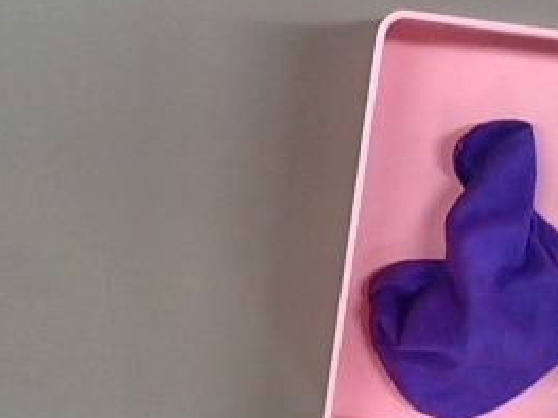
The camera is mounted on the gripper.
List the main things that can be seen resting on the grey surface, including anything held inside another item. Pink tray, purple cloth
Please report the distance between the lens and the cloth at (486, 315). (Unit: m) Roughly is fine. 0.57 m.
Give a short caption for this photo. Crumpled purple cloth in a pink tray
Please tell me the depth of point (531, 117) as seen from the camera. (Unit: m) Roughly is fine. 0.57 m.
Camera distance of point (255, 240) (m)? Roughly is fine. 0.60 m.
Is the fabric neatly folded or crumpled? The fabric is crumpled.
